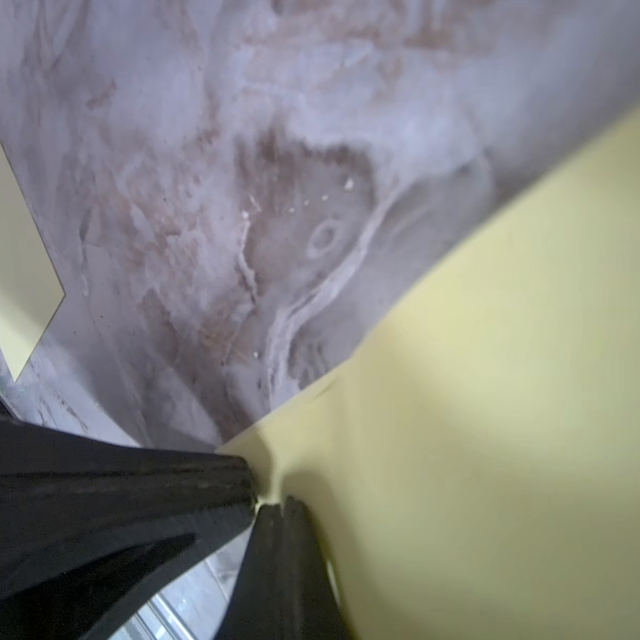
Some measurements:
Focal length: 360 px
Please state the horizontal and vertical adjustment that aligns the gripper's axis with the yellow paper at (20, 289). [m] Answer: 0.147 left and 0.013 up
